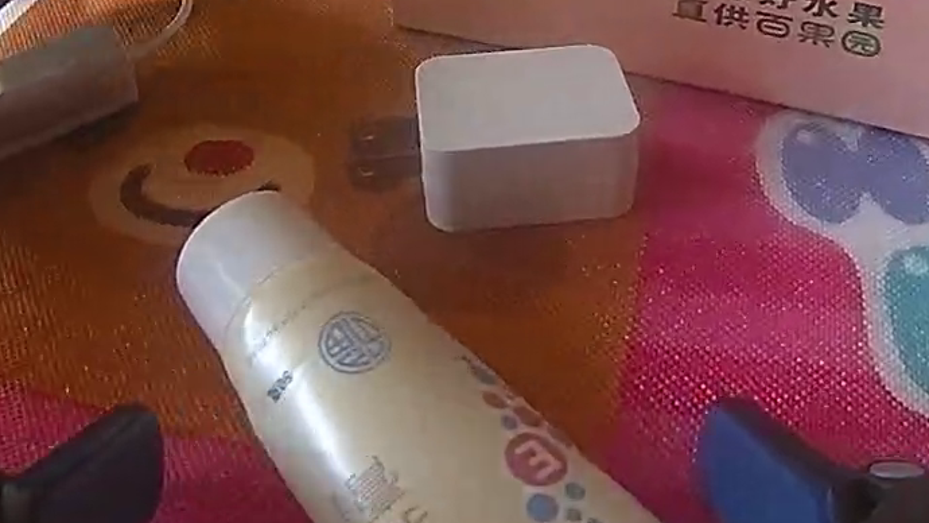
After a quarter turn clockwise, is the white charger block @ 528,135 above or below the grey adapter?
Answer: below
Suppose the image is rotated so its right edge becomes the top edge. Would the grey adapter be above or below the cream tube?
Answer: below
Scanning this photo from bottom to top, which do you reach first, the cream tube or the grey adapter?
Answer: the cream tube
